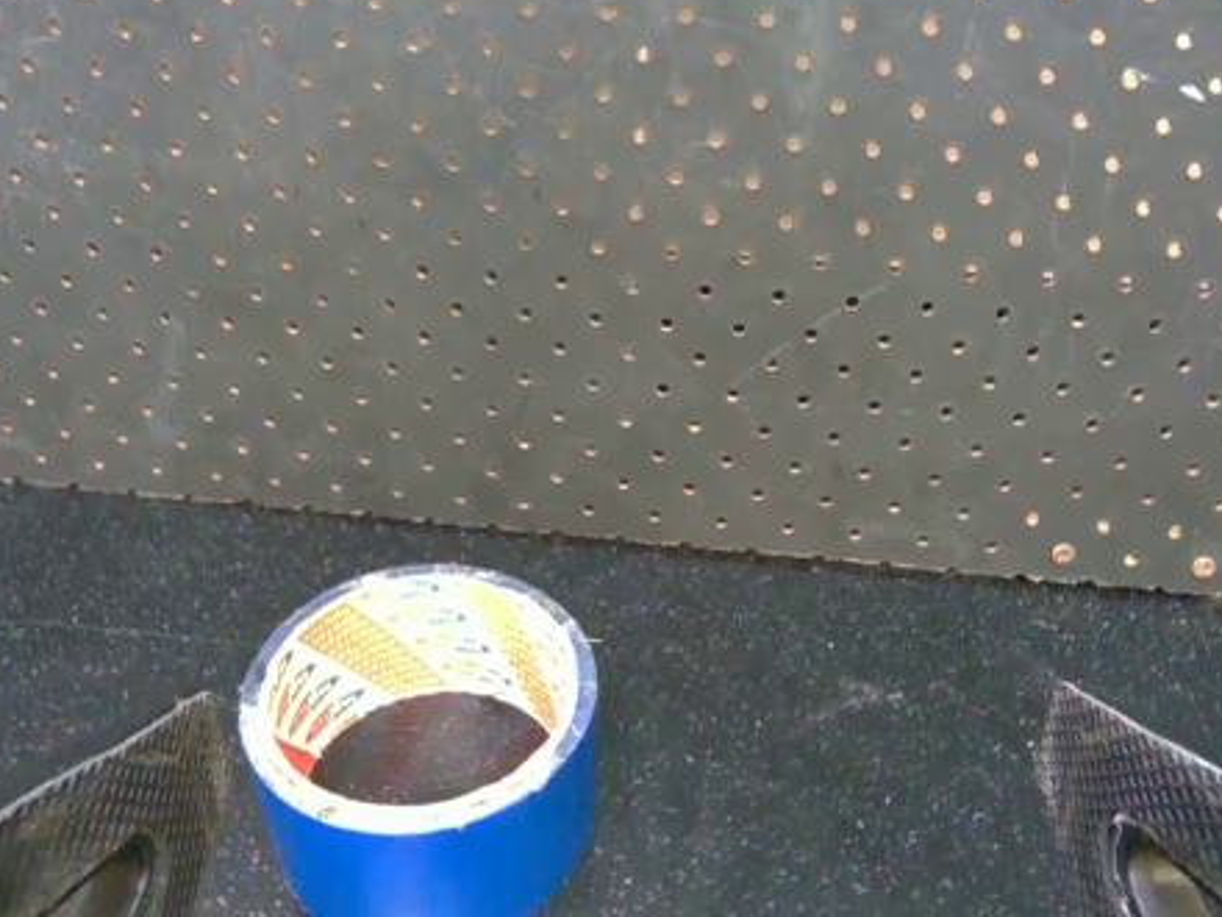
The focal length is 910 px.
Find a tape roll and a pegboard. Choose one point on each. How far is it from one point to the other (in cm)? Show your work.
Tape roll: pixel (420, 684), depth ~ 29.0 cm
Pegboard: pixel (901, 240), depth ~ 30.3 cm
Offset across the image ~ 21.3 cm
Depth offset = 30.3 - 29.0 = 1.3 cm
Distance = sqrt(offset across the image**2 + depth offset**2) = sqrt(21.3**2 + 1.3**2) = 21.3 cm
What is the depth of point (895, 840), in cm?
25.2
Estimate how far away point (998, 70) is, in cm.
27.9
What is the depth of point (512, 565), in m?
0.349
